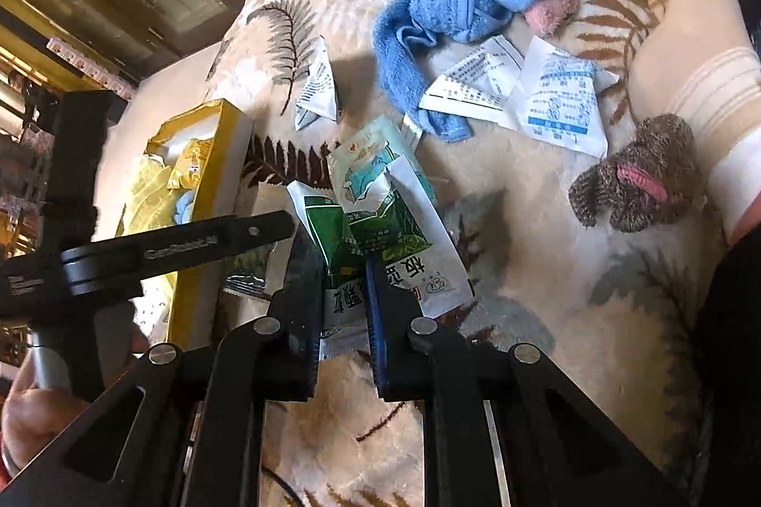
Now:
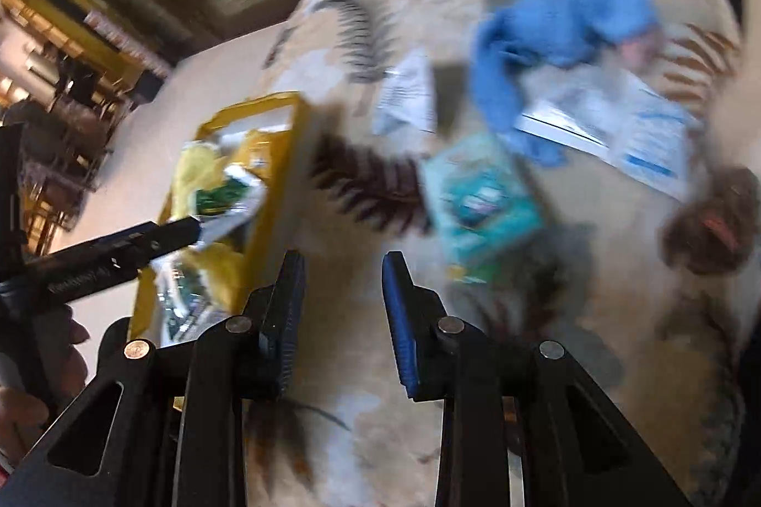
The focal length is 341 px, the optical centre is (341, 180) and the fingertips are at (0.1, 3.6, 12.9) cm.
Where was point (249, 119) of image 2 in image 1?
[188, 130]
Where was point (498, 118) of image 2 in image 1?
[403, 100]
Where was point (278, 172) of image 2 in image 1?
[206, 175]
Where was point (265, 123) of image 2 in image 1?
[200, 131]
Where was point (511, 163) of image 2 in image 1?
[409, 143]
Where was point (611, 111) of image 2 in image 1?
[515, 77]
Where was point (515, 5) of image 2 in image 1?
out of view
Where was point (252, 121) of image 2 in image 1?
[190, 131]
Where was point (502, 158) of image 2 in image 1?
[396, 141]
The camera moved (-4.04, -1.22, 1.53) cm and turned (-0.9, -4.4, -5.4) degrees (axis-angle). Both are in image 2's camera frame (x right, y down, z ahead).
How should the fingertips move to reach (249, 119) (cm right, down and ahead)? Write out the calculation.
Match in image 1: (188, 130)
Lens distortion: too large to triangulate
Depth ≈ 35.3 cm
Right of the camera ≈ -9.9 cm
Down from the camera ≈ -6.6 cm
Offset = (right, down, depth) − fingertips = (-9.9, -6.6, 35.3) − (0.1, 3.6, 12.9) = (-10.0, -10.2, 22.4) cm
Would closing now pinch that exact spot? no
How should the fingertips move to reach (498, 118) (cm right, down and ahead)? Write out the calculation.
Match in image 1: (403, 100)
Lens distortion: too large to triangulate
Depth ≈ 20.3 cm
Right of the camera ≈ 10.2 cm
Down from the camera ≈ -4.1 cm
Offset = (right, down, depth) − fingertips = (10.2, -4.1, 20.3) − (0.1, 3.6, 12.9) = (10.1, -7.7, 7.4) cm
Would closing now pinch that exact spot? no
